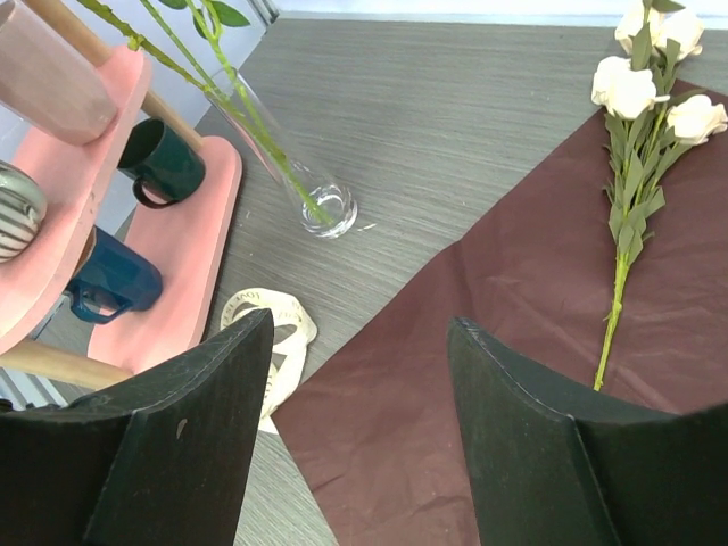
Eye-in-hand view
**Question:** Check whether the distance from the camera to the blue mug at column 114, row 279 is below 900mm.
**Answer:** yes

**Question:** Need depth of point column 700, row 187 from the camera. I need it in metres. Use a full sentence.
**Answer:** Along the camera's viewing axis, point column 700, row 187 is 0.382m out.

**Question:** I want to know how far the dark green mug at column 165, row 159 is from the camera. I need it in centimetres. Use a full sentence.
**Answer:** The range from the camera to the dark green mug at column 165, row 159 is 57.0cm.

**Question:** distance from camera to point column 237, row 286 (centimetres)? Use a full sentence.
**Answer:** From where the picture was taken, point column 237, row 286 is about 55.3cm away.

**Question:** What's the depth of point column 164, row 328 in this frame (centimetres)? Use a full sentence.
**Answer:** The distance from the camera to point column 164, row 328 is 53.1cm.

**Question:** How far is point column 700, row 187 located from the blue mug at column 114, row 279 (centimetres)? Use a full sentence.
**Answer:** Going straight from point column 700, row 187 to the blue mug at column 114, row 279 covers 58.6cm.

